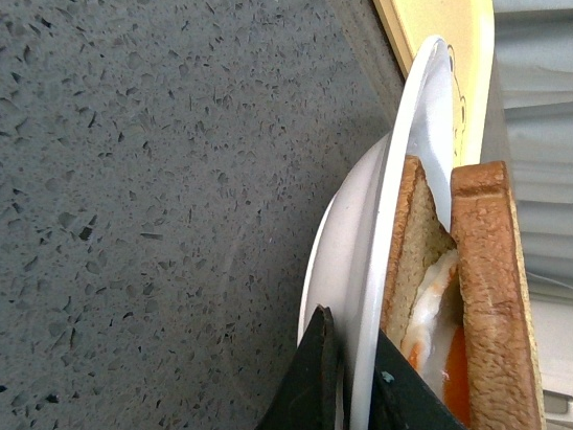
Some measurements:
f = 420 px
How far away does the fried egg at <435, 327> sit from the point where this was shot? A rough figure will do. About 124 mm.
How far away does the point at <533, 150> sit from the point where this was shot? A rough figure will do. About 705 mm.
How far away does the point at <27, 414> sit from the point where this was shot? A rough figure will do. About 76 mm.
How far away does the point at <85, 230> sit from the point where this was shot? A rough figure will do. About 86 mm.
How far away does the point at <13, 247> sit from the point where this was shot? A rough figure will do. About 75 mm.
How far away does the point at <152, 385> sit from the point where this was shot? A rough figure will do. About 98 mm.
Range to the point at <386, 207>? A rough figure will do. 75 mm or so.
